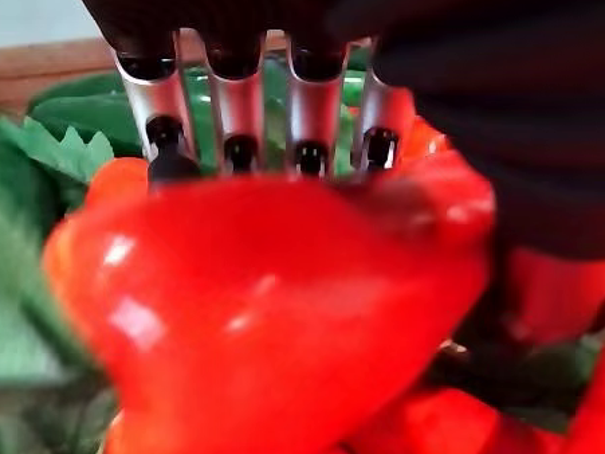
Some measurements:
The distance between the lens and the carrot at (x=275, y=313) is 6.9 cm.
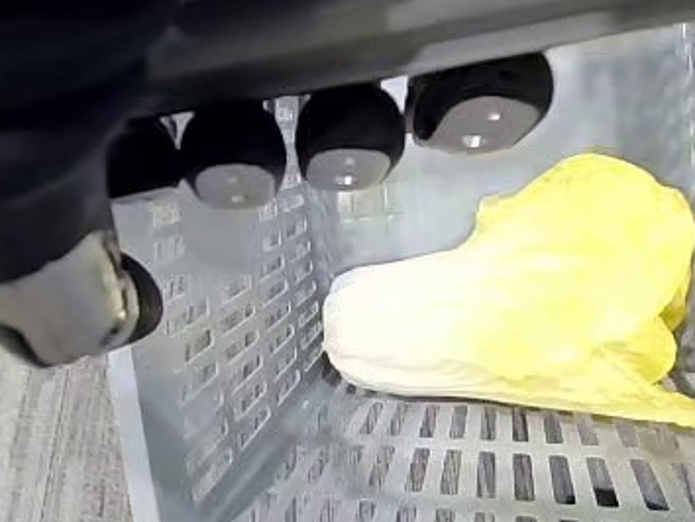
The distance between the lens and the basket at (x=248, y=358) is 30.6 cm.
